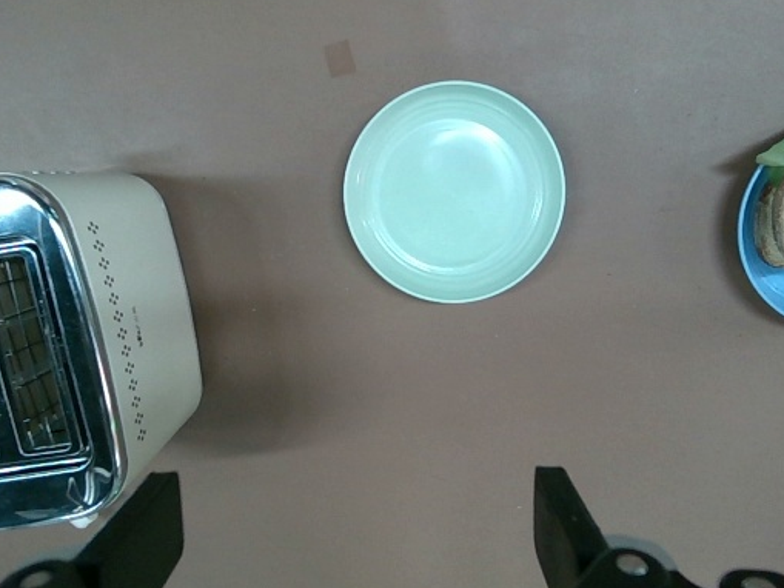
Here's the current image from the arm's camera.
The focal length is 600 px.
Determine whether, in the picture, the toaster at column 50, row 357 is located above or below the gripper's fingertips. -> In the picture, the toaster at column 50, row 357 is above the gripper's fingertips.
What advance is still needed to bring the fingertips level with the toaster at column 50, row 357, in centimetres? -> The toaster at column 50, row 357 is 23.7 centimetres ahead.
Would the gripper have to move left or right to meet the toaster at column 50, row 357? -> Left, judging by the image.
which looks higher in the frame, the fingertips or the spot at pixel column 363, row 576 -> In the frame, the fingertips appear higher than the spot at pixel column 363, row 576.
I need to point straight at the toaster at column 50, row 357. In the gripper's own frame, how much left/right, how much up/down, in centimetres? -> It's 22.8 centimetres to the left and 2.7 centimetres down.
